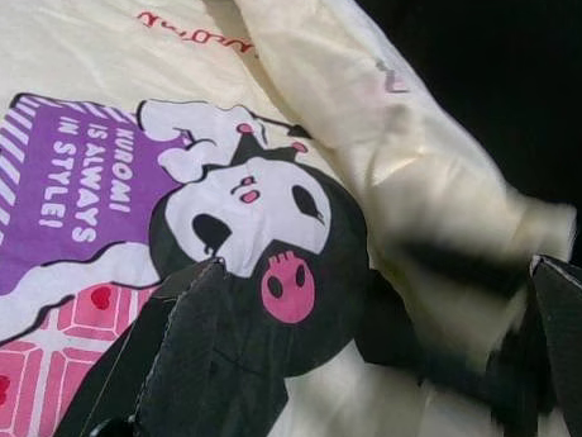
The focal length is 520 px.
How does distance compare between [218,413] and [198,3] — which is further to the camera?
[198,3]

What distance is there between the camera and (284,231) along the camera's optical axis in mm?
272

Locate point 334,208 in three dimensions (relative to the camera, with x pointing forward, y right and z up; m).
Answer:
(0.309, 0.026, 0.006)

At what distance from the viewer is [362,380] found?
28.1 cm

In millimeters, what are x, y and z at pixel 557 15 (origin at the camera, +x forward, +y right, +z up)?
(805, 428, 325)

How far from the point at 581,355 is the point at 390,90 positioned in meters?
0.25

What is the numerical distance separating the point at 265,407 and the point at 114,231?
10.2 centimetres

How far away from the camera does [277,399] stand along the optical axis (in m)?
0.24

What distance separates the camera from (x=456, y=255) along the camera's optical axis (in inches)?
10.44

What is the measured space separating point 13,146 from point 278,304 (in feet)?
0.46

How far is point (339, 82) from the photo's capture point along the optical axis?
0.34 m

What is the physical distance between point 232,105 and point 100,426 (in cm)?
29.2

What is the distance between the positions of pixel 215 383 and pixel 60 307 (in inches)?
2.69

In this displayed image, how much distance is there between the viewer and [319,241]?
0.943 feet

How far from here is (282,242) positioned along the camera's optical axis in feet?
0.88

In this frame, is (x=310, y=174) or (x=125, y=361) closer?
(x=125, y=361)

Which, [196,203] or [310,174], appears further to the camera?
[310,174]

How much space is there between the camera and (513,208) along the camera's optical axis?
0.877ft

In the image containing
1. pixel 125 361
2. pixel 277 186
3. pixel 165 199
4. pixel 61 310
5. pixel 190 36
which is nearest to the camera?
pixel 125 361

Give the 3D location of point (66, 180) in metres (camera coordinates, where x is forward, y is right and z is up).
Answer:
(0.232, -0.099, 0.017)

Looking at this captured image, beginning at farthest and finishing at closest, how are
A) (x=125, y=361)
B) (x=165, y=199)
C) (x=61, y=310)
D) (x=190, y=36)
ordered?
(x=190, y=36)
(x=165, y=199)
(x=61, y=310)
(x=125, y=361)

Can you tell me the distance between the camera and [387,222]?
0.30m

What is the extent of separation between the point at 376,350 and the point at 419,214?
8.1 centimetres
